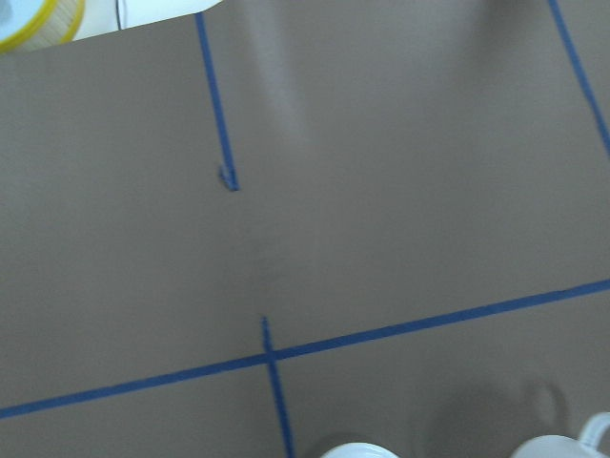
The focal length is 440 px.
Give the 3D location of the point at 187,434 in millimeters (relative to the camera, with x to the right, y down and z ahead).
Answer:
(-116, 200, 434)

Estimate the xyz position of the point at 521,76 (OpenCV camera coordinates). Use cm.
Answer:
(23.8, -16.9, 48.5)

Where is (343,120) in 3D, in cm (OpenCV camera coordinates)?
(4.2, -12.1, 48.6)

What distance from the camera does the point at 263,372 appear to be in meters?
0.441

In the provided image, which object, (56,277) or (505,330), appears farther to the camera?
(56,277)

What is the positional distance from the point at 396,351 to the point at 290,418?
123mm

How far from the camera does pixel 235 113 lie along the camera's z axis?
49.4 cm

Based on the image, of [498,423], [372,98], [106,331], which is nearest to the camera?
[498,423]

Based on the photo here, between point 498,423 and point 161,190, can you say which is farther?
point 161,190

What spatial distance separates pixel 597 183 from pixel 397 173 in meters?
0.206

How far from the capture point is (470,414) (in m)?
0.424

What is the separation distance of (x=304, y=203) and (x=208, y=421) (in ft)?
0.783

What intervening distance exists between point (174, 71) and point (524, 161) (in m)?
0.398

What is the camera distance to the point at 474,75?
1.600ft

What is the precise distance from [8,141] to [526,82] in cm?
58.3

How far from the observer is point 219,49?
0.508 m

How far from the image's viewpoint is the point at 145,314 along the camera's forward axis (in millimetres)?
458

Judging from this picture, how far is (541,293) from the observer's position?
44.1cm

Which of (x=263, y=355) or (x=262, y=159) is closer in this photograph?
(x=263, y=355)

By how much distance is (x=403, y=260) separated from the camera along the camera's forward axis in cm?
45.4

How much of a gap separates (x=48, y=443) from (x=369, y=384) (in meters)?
0.327

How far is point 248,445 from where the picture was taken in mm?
430

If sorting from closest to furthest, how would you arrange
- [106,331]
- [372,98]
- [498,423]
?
[498,423]
[106,331]
[372,98]
